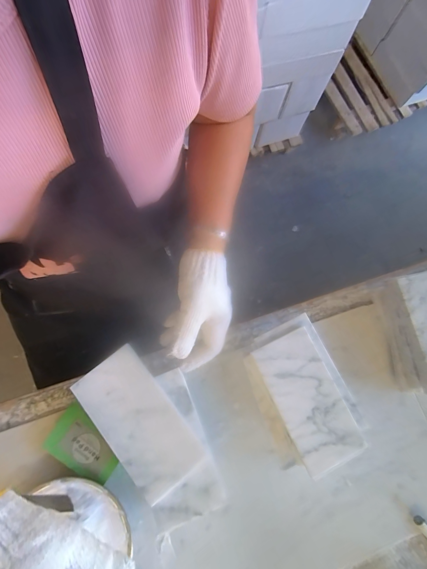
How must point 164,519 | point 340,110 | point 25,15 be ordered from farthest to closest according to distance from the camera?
point 340,110 > point 164,519 > point 25,15

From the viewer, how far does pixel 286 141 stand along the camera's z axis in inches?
45.32

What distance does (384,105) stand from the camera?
3.548 ft

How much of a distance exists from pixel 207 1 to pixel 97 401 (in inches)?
13.80

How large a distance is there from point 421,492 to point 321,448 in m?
0.194

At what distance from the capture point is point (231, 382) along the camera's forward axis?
0.385m

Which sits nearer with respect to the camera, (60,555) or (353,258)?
(60,555)

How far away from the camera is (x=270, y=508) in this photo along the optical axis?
351 millimetres

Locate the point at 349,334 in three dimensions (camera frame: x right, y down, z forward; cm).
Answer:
(20.9, 7.7, 41.2)

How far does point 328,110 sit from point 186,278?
4.157 feet

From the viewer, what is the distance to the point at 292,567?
34.2 cm

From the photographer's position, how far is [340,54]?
2.586 ft

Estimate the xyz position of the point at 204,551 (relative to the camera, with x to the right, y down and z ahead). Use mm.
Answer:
(-12, 341, 343)

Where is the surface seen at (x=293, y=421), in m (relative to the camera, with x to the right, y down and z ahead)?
(0.092, 0.157, 0.309)

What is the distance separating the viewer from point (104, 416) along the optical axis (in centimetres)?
28.8

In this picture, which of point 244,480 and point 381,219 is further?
point 381,219

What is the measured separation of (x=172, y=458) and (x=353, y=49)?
150.4 cm

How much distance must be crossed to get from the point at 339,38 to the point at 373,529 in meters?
1.090

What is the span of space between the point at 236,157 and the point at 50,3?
0.223m

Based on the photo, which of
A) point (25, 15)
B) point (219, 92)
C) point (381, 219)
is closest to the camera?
point (25, 15)

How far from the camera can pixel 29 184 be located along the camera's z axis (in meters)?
0.205

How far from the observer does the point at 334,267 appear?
130.1 cm

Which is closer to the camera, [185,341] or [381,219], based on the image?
[185,341]
